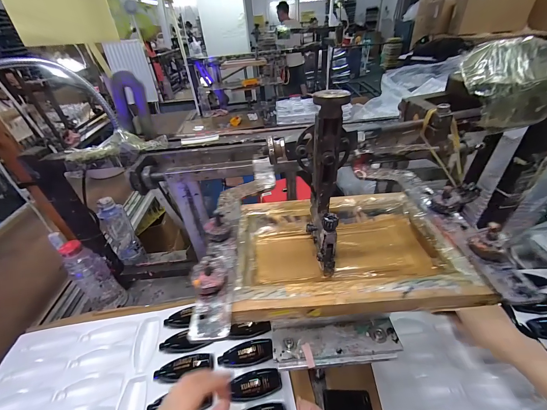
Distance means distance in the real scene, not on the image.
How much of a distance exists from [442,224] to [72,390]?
65.7 centimetres

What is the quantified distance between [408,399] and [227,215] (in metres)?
0.41

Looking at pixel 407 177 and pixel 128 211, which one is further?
pixel 128 211

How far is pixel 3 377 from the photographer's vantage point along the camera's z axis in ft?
1.49

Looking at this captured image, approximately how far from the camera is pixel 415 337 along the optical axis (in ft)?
1.51

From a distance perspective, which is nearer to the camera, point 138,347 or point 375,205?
point 375,205

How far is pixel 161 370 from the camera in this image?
449 millimetres

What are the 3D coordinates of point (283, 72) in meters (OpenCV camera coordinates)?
(0.073, -0.973, 1.829)

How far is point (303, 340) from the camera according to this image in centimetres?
27.6

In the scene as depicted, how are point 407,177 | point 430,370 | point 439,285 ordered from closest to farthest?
point 439,285
point 407,177
point 430,370

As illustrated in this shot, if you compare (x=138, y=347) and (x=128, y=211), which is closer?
(x=138, y=347)

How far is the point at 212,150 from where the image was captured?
416 millimetres

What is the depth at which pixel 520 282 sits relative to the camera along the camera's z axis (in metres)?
0.21

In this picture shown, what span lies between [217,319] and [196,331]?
18 millimetres

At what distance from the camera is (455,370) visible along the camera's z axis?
16.12 inches

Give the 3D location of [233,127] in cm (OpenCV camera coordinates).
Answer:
(-27.0, -52.4, 167.7)

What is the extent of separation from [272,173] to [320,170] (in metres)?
0.17

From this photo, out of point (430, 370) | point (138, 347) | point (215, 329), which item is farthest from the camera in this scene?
point (138, 347)

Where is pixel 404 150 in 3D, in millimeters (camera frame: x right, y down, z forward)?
(207, -86, 394)

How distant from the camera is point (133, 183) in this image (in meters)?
0.38

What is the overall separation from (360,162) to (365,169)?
0.63 inches

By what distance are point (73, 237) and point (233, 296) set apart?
508 mm

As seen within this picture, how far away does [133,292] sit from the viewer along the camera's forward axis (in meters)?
0.63
